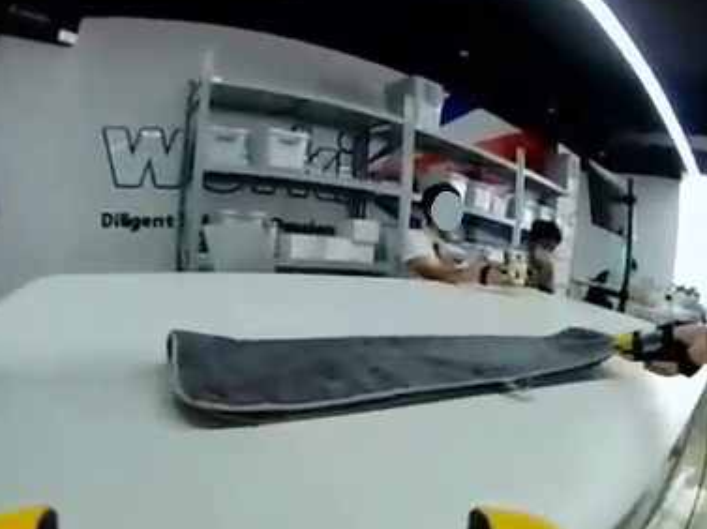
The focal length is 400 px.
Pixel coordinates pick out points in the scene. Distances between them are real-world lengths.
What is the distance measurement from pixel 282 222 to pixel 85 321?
258.3 centimetres

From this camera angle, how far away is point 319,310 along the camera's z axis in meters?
0.793

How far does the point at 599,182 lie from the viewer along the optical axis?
1.912m

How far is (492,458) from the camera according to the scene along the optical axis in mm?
282

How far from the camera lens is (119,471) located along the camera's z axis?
0.196 meters

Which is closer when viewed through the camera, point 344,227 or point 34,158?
point 34,158

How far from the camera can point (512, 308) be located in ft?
3.845

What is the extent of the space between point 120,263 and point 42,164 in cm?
92.8

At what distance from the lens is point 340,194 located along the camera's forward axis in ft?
10.963

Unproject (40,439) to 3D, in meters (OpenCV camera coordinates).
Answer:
(-0.230, 0.122, 0.202)

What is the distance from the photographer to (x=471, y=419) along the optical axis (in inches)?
14.05

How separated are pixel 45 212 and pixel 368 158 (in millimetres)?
2605

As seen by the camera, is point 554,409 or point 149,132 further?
point 149,132

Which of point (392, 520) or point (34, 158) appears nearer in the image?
point (392, 520)

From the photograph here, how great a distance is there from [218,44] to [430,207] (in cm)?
209.3

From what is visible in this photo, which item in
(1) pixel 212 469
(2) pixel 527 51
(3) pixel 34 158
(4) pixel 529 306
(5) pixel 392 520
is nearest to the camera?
(5) pixel 392 520

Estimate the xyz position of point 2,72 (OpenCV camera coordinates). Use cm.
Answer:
(-218.0, -147.2, 161.4)

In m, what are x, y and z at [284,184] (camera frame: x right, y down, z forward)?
(-0.526, -0.636, 3.042)

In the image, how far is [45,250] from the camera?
202.5cm

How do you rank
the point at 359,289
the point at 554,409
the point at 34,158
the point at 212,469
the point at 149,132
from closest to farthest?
the point at 212,469, the point at 554,409, the point at 359,289, the point at 34,158, the point at 149,132

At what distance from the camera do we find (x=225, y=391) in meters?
0.315

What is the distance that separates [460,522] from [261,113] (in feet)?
10.042

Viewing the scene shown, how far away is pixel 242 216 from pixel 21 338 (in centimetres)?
208.8
